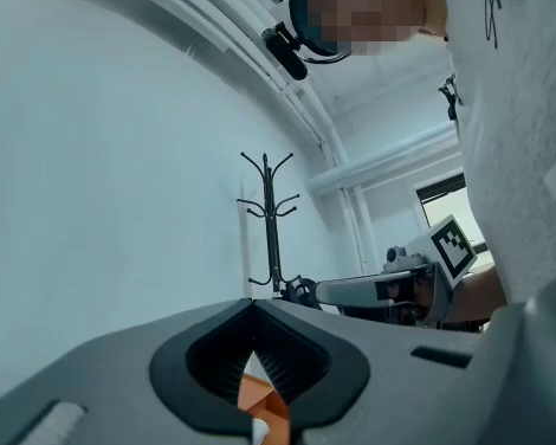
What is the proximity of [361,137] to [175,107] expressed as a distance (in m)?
2.121

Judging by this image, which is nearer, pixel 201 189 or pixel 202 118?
pixel 201 189

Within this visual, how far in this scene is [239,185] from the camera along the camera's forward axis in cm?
106.2

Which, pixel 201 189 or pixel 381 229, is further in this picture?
pixel 381 229

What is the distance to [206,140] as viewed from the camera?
91.9 cm

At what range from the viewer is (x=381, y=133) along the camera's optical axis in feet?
6.395

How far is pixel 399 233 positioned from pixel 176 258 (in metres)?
2.046

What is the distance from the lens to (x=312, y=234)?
5.839 ft

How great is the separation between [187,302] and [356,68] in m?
2.951

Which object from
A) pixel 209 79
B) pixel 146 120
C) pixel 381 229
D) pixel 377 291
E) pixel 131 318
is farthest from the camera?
pixel 381 229

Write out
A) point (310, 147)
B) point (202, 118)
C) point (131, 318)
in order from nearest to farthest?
point (131, 318) < point (202, 118) < point (310, 147)

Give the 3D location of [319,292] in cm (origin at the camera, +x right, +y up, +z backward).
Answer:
(4.6, -7.6, -18.7)

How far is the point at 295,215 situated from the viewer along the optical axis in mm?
1564

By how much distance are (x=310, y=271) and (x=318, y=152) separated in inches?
64.28

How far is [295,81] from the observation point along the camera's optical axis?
4.765 ft

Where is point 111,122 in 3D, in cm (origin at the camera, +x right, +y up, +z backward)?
(-67.1, 41.0, -48.3)

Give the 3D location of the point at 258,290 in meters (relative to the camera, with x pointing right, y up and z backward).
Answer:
(-0.103, -0.378, -0.954)

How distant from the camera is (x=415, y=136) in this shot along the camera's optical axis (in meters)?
1.497

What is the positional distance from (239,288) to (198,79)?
4.644ft

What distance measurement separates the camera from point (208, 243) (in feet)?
2.538

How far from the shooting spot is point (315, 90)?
6.171 feet

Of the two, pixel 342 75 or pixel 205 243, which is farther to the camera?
pixel 342 75

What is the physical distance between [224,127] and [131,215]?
86.9 centimetres
